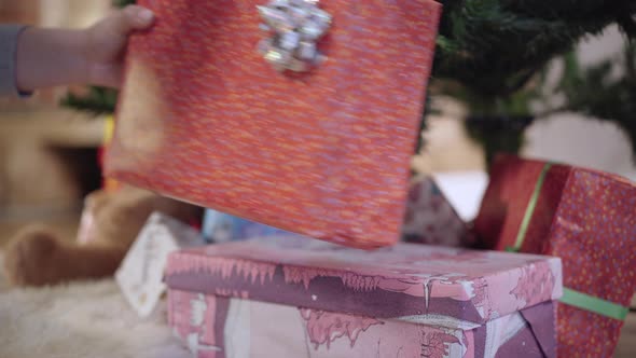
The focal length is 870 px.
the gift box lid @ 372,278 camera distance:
71 centimetres.
